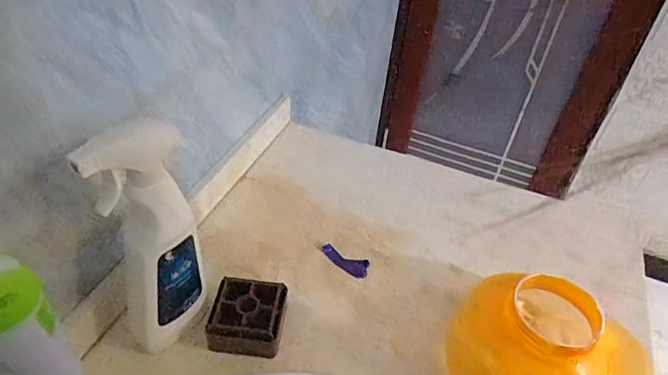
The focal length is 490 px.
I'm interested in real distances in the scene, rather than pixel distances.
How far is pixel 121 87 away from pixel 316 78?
62.3cm

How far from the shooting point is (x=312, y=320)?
583 millimetres

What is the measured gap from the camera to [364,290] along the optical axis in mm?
624

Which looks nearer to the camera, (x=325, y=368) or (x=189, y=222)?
(x=189, y=222)

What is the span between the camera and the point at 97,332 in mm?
527

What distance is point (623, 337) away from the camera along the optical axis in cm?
50.1

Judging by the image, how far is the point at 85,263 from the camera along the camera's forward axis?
0.502m

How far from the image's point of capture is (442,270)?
666 millimetres

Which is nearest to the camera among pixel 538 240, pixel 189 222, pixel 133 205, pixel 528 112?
pixel 133 205

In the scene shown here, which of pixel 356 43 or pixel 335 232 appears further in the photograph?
pixel 356 43

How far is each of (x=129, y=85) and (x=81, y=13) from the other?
89 millimetres

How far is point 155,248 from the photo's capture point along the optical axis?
1.480ft

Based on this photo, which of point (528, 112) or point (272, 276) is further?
point (528, 112)

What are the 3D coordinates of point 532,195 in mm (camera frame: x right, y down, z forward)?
(321, 12, 785)

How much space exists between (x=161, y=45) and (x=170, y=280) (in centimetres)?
24.6

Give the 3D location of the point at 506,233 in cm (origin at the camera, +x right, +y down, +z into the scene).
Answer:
(25.6, 6.9, 72.1)

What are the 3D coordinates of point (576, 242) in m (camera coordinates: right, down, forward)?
(0.358, 0.081, 0.716)

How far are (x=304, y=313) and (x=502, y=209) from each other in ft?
1.188

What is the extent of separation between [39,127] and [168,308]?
0.216 meters

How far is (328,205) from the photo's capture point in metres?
0.749

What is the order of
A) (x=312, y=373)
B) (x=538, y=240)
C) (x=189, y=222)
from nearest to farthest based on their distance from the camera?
(x=189, y=222) < (x=312, y=373) < (x=538, y=240)

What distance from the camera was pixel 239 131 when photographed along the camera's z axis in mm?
764

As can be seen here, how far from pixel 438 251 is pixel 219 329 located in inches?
13.17
